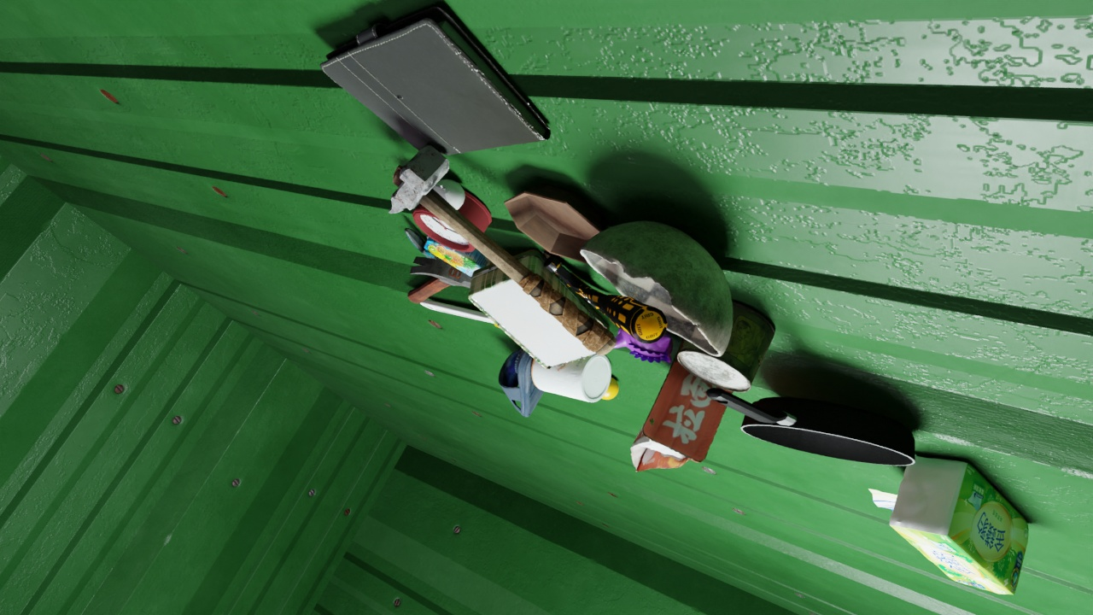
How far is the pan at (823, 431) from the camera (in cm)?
92.5
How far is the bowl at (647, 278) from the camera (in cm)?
80.0
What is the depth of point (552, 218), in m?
0.871
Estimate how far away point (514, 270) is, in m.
0.877
